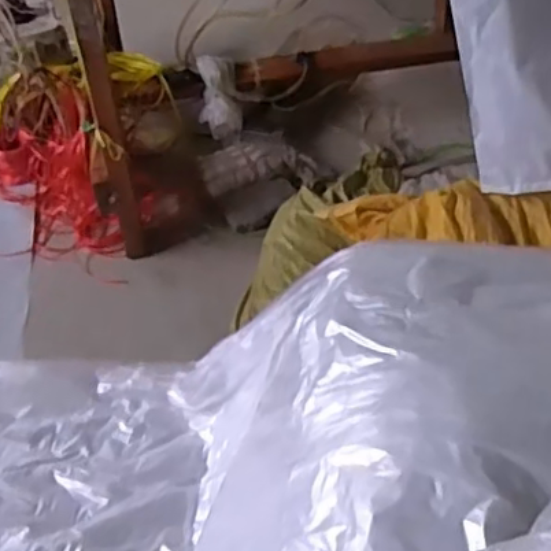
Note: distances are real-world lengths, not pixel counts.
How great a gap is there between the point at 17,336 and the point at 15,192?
0.41 m

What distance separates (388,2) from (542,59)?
1246 mm

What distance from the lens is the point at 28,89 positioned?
5.253ft

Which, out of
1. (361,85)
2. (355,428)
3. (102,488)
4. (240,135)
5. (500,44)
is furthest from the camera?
(361,85)

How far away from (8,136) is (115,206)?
38.5 centimetres

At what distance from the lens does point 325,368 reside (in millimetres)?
1057

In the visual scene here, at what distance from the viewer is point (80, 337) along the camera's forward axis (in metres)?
1.50

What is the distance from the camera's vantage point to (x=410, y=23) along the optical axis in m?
2.12

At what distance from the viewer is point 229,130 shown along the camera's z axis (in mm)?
1778

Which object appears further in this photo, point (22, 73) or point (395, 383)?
point (22, 73)

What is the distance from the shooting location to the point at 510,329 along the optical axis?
100.2 centimetres

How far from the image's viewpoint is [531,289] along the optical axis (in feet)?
3.45

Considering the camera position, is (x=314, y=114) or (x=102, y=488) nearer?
(x=102, y=488)

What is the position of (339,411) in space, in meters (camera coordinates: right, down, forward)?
(0.076, 0.163, 0.997)

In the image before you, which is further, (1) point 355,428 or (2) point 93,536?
(2) point 93,536

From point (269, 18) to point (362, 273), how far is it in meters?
1.02

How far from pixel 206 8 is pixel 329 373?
3.678 ft

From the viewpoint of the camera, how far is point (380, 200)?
4.443 feet

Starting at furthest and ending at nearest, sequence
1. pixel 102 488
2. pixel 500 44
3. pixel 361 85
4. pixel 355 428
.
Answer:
pixel 361 85 > pixel 102 488 > pixel 500 44 > pixel 355 428

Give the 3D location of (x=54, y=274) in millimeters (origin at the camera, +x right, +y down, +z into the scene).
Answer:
(-449, -2, 1603)

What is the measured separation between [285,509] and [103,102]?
769mm

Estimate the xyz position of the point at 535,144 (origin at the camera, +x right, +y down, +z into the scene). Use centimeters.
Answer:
(37.8, -19.1, 115.7)

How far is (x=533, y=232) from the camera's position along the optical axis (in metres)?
1.21
